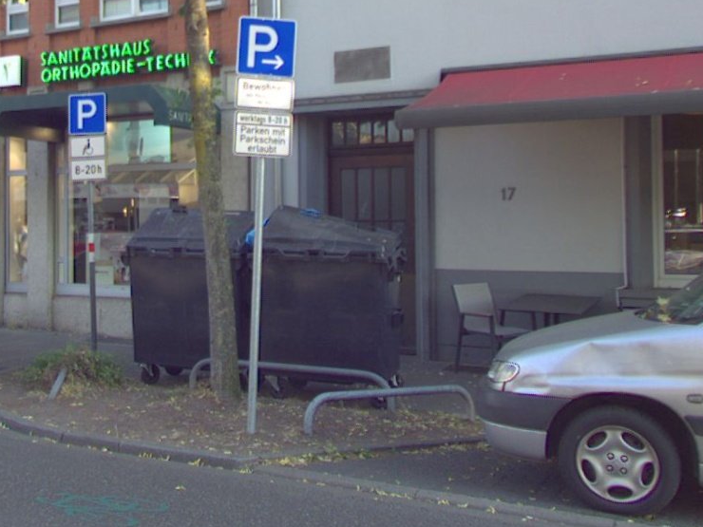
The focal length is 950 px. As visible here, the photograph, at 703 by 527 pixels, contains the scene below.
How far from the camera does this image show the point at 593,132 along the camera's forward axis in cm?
1004

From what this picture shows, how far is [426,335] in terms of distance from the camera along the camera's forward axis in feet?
35.0

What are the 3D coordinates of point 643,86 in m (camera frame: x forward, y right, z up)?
(8.24, 2.25, 1.38)

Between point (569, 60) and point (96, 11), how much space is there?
5831 mm

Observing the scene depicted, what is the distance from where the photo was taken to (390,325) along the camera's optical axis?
819cm

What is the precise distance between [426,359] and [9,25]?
7.18 m

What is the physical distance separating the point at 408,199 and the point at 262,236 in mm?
2772

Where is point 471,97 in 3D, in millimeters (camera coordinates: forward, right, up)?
(8995, 1042, 1469)

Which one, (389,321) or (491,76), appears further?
(491,76)

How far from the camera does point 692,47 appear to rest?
9626 millimetres

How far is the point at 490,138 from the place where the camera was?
10363mm

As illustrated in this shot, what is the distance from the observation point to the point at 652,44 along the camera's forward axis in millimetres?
9841

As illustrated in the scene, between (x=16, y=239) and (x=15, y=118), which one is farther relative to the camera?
(x=16, y=239)

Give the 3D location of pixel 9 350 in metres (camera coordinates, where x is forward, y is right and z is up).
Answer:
(10.92, -4.06, -1.07)

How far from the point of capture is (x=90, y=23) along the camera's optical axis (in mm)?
11871

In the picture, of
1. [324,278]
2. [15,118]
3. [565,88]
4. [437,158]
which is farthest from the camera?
[15,118]

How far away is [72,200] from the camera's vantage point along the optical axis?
41.6ft

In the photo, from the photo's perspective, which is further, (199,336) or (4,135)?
(4,135)

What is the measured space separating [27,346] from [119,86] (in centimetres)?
342

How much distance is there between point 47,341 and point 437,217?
5073mm

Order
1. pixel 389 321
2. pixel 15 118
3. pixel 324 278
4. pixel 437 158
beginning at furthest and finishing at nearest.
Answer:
pixel 15 118, pixel 437 158, pixel 389 321, pixel 324 278

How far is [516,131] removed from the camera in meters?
10.3

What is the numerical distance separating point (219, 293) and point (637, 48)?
199 inches
